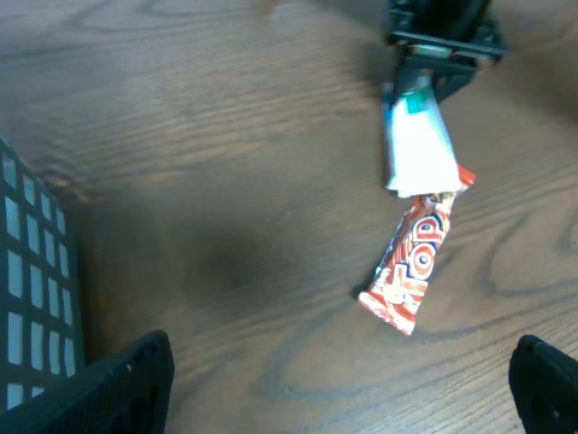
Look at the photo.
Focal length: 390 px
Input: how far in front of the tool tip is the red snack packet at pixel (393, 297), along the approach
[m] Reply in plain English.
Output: Counting only the direction the gripper points, the red snack packet at pixel (393, 297) is ahead of the jaw tips by 0.205 m.
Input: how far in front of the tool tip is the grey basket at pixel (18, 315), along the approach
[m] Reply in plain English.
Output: Counting only the direction the gripper points, the grey basket at pixel (18, 315) is ahead of the jaw tips by 0.092 m.
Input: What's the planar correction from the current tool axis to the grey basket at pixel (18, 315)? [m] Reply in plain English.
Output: The sideways and vertical offset from the gripper's axis to the grey basket at pixel (18, 315) is 0.173 m to the left and 0.066 m down.
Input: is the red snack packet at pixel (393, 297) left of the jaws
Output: Nope
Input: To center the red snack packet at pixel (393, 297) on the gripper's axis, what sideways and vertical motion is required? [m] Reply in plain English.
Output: In the gripper's frame, pointing the fingers straight at the red snack packet at pixel (393, 297) calls for a shift of 0.043 m to the right and 0.140 m down.
